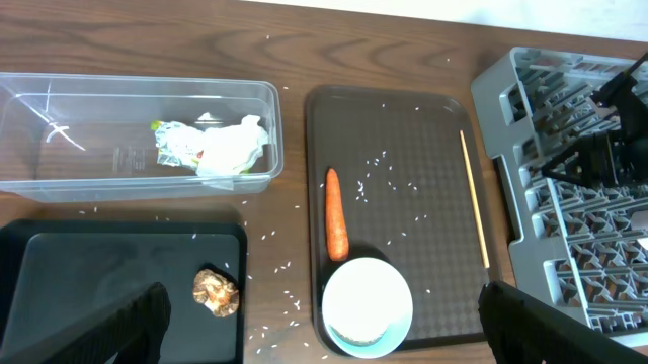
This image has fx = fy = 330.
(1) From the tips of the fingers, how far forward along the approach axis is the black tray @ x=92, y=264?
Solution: 9.6 inches
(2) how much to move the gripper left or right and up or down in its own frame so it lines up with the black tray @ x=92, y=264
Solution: Left: 11.4 inches, down: 7.7 inches
